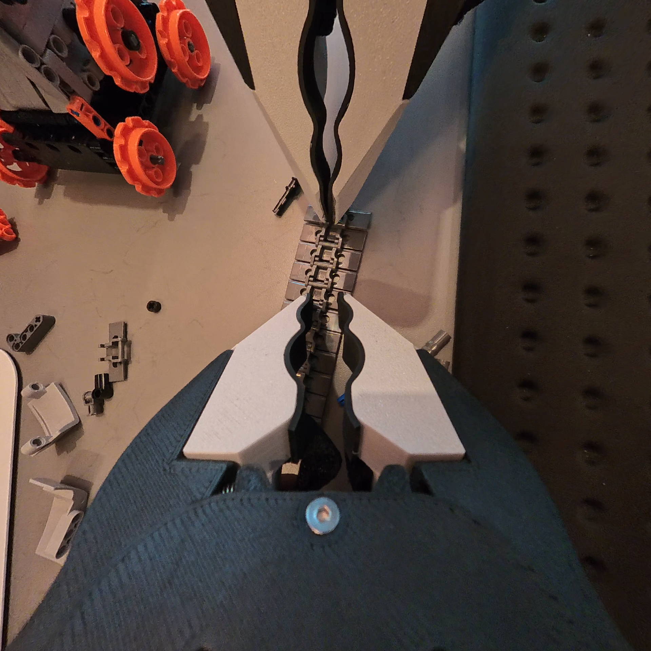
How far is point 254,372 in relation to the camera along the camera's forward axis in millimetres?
85

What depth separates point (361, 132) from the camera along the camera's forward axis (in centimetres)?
10.7

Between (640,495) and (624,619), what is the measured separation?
45mm

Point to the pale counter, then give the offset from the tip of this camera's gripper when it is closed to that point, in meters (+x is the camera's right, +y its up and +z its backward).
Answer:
(211, 274), offset (-0.073, 0.017, -0.023)

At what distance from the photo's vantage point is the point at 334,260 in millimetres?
157

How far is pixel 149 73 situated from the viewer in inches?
5.90

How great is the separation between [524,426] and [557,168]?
11.8 centimetres

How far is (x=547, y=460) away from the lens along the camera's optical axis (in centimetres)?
11.3

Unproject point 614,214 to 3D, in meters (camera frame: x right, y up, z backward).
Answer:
(0.126, 0.048, -0.119)

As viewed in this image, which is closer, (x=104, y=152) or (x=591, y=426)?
(x=591, y=426)

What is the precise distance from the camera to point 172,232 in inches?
7.22

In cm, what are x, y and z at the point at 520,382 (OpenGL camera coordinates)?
(8.5, -2.5, -11.9)

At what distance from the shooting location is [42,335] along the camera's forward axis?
0.625 feet

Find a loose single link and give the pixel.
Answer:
(118, 350)

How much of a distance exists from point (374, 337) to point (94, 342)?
19.3 centimetres

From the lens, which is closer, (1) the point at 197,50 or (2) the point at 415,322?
(2) the point at 415,322

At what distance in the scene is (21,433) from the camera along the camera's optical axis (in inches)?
7.31

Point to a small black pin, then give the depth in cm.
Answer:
[286, 195], 16.5 cm

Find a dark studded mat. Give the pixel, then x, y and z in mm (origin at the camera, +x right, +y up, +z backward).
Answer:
(563, 281), at (105, 19, -120)

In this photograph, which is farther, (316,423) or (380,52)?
(316,423)

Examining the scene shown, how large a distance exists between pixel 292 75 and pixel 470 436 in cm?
13.0
